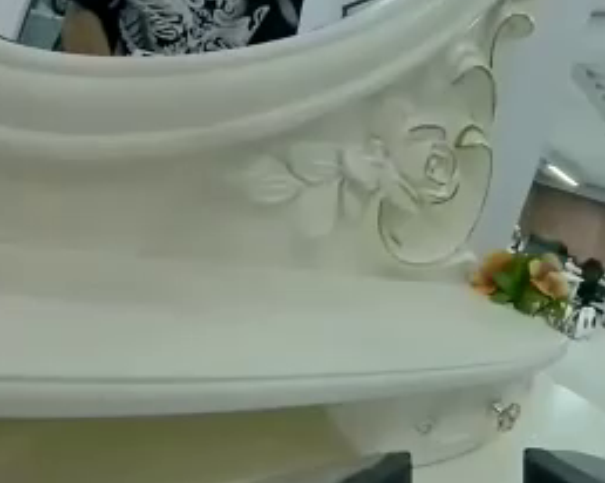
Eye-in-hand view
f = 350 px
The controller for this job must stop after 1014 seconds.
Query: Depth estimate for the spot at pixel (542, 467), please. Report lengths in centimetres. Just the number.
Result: 6.6
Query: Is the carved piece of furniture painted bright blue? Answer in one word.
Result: No
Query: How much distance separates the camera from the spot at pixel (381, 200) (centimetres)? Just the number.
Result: 26.3
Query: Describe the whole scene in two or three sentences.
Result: A cream-coloured piece of furniture with a carved rose, leaves and scrolls fills most of the view, with a mirror at the top. Orange flowers with green leaves are at the right, and a bright room can be seen behind them. Two dark gripper tips show at the bottom edge.
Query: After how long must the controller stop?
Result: 1014 seconds
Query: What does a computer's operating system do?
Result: It manages the computer's hardware and lets other programs run on it.
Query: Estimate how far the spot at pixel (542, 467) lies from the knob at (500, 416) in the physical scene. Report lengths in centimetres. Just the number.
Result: 16.9
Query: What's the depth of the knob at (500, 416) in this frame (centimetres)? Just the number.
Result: 20.5
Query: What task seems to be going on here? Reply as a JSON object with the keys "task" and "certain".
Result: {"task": "possibly approaching a cream dressing table to open a drawer", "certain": false}
